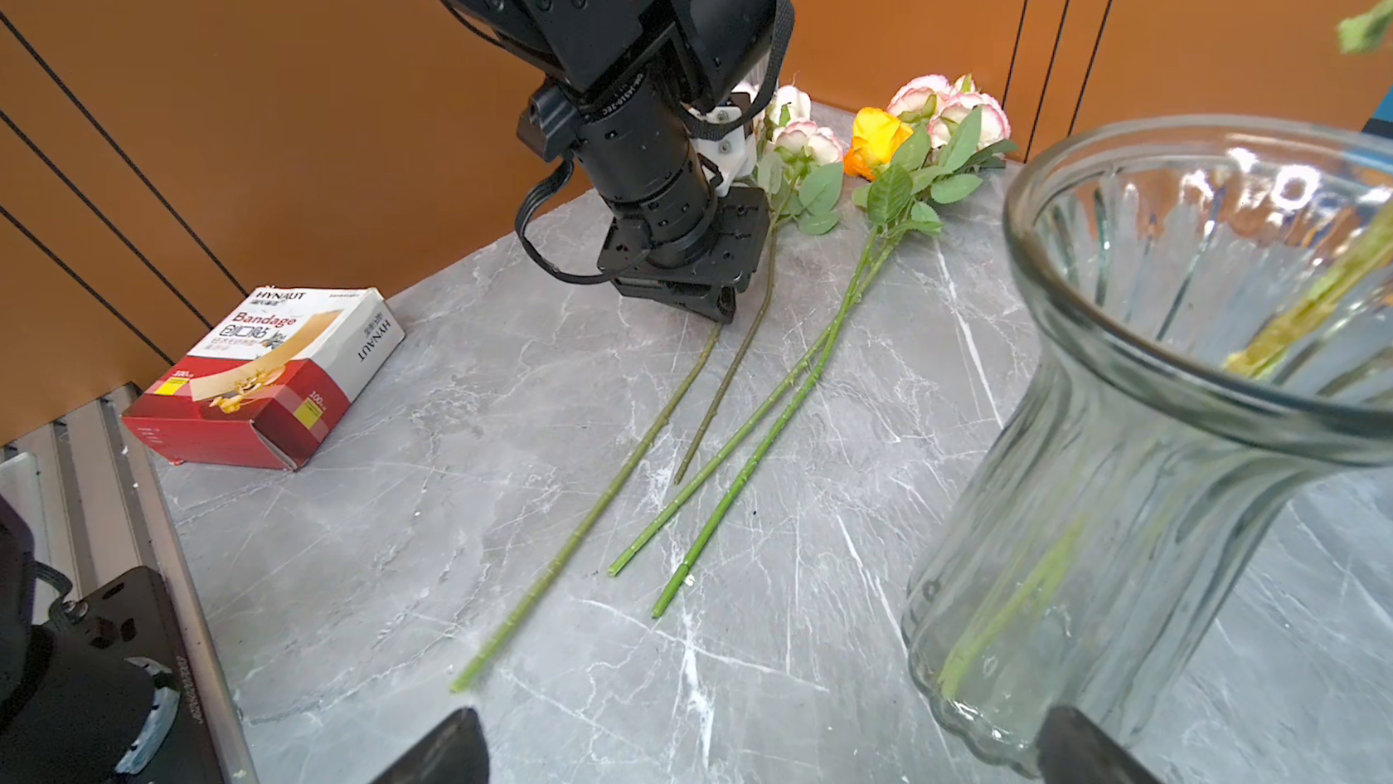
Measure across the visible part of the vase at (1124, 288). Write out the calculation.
Real size ≈ 9.4 cm
Endpoints: (1034, 160), (1280, 508)
Apparent size = √((1280 − 1034)² + (508 − 160)²) = 426 px
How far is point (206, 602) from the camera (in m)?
0.323
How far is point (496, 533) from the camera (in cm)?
33.7
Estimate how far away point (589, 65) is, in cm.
22.2
